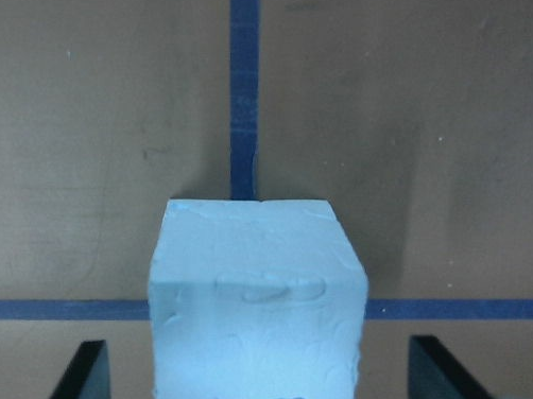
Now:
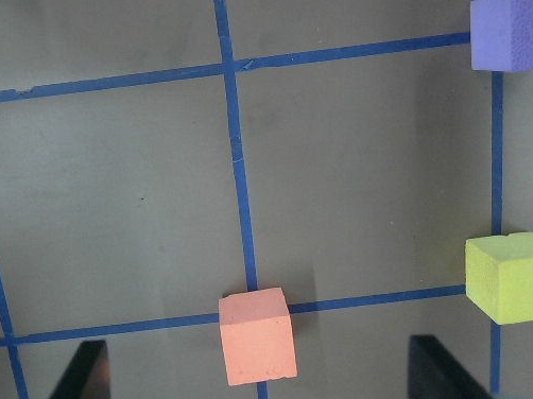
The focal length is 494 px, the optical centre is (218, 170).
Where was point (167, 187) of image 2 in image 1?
out of view
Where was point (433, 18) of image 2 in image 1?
out of view
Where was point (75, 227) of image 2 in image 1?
out of view
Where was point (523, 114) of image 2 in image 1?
out of view
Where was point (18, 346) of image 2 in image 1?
out of view
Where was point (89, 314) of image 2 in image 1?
out of view
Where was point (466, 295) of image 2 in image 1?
out of view
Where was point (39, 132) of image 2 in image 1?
out of view
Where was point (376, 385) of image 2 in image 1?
out of view
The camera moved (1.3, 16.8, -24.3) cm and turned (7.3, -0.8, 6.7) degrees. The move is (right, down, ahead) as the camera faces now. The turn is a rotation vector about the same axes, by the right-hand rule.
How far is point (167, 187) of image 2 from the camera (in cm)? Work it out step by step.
Same point in image 1: out of view, so can't triangulate
Depth by eye ~ 45.4 cm
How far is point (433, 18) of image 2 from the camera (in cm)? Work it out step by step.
Same point in image 1: out of view, so can't triangulate
Depth by eye ~ 42.4 cm
